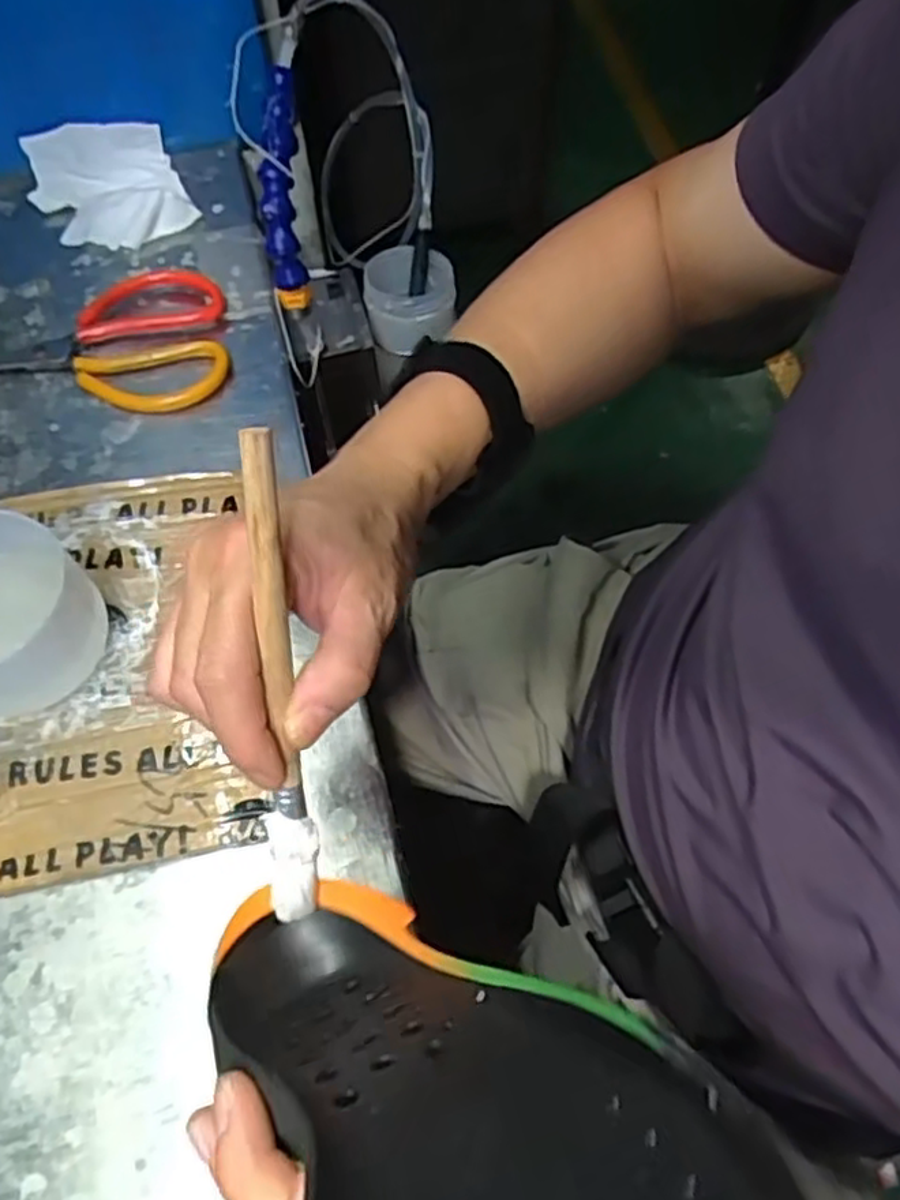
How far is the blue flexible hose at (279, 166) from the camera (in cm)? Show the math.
Opposite edges: (274, 68), (291, 294)
Real size across the view ≈ 15.1 cm
Size in pixels = √((291 − 274)² + (294 − 68)²) = 227 px
Focal length ≈ 840 px
Distance = focal length × real size ÷ size in pixels = 840 × 15.1 ÷ 227 = 55.9 cm
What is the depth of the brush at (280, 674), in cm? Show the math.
Opposite edges: (264, 427), (299, 920)
Real size across the view ≈ 16.8 cm
Size in pixels = √((299 − 264)² + (920 − 427)²) = 494 px
Distance = focal length × real size ÷ size in pixels = 840 × 16.8 ÷ 494 = 28.6 cm
